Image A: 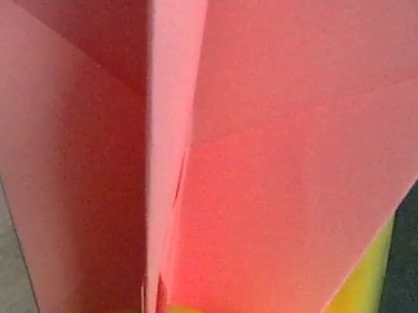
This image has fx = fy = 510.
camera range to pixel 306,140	7.7cm
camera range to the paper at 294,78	7.5cm
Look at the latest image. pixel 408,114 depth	7.6cm
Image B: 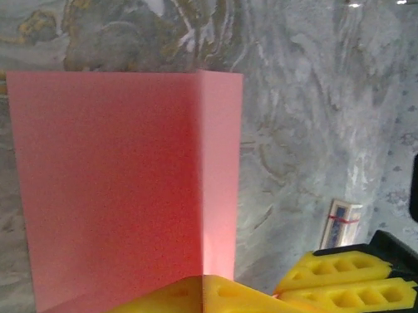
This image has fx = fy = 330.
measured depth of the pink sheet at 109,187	9.2cm
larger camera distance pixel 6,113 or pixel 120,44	Pixel 120,44
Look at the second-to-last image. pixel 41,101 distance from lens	7.0cm
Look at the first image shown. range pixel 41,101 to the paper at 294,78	3.6cm
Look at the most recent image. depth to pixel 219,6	12.5cm
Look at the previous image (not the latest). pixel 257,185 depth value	8.0cm
